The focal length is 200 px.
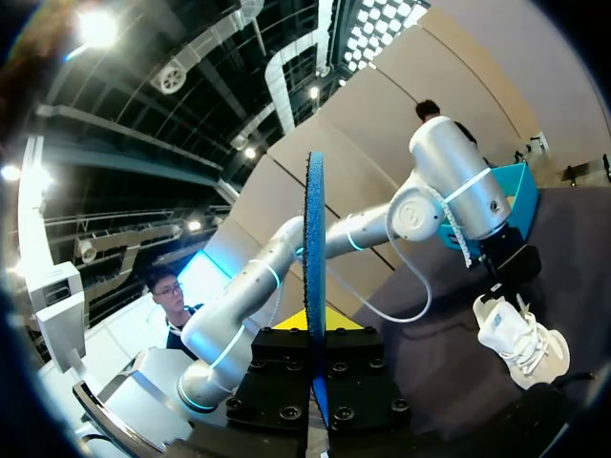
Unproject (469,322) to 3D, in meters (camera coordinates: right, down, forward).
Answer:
(0.415, 0.245, 0.402)

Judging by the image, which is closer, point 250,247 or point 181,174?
point 250,247

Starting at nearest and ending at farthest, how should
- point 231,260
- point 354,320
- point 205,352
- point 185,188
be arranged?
point 205,352 → point 354,320 → point 231,260 → point 185,188

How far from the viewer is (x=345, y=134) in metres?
1.757

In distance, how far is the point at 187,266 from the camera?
1.616 m

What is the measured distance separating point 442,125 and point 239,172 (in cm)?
668.6

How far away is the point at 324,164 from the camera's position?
1.685 meters

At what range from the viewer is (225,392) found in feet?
0.936

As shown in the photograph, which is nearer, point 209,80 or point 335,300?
point 335,300

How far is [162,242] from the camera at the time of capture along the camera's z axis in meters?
5.115

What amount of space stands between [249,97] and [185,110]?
73.35 inches

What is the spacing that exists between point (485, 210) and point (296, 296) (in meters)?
1.995

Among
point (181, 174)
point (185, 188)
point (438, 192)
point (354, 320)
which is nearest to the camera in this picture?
point (438, 192)

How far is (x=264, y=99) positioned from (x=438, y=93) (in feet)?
15.709

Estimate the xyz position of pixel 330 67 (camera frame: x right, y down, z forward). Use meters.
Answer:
(0.349, -5.008, 4.467)

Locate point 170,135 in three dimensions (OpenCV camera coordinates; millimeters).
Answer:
(-3484, -2337, 3319)

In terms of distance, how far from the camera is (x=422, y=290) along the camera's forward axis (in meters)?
0.679

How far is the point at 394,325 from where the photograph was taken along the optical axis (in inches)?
26.21

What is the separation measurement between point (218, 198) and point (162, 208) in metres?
1.972

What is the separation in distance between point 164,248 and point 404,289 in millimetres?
7064

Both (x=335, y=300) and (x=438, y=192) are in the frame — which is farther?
(x=335, y=300)

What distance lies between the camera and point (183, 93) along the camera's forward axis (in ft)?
8.871

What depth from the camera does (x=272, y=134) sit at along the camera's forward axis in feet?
18.187
